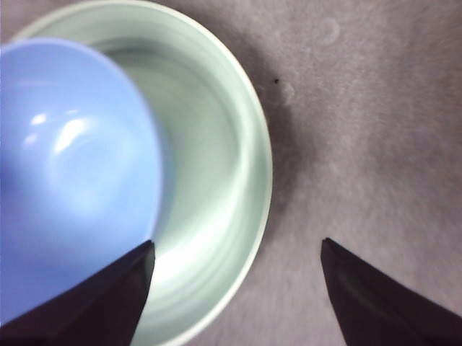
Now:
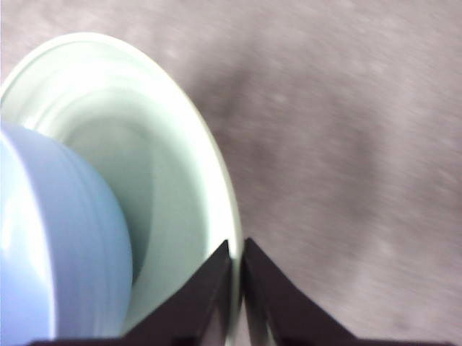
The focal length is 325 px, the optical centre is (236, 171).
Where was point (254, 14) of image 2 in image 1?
out of view
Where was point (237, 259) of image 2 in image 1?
moved
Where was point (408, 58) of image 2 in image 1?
out of view
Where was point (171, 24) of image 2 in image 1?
out of view
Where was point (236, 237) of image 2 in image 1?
moved
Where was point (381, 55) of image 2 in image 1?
out of view
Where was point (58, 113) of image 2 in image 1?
out of view
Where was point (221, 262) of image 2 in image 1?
on the gripper
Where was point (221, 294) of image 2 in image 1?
on the gripper
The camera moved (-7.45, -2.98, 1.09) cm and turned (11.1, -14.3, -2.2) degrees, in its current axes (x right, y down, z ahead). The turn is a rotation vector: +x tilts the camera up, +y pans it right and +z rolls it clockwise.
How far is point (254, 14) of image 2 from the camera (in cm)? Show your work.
In image 1: out of view, so can't triangulate
Estimated depth ≈ 28.9 cm
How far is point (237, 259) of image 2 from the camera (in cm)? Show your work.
In image 1: it moved, so can't triangulate
Estimated depth ≈ 11.0 cm
